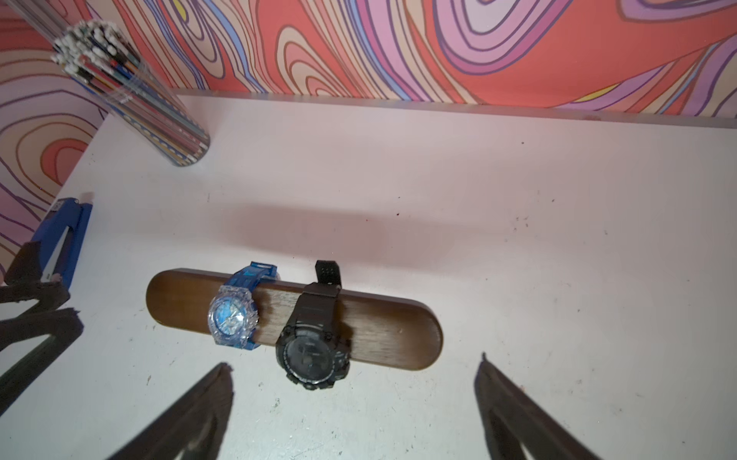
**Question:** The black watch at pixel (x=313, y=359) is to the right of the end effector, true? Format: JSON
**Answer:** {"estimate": false}

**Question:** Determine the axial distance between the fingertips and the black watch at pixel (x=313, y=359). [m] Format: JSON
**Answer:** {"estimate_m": 0.063}

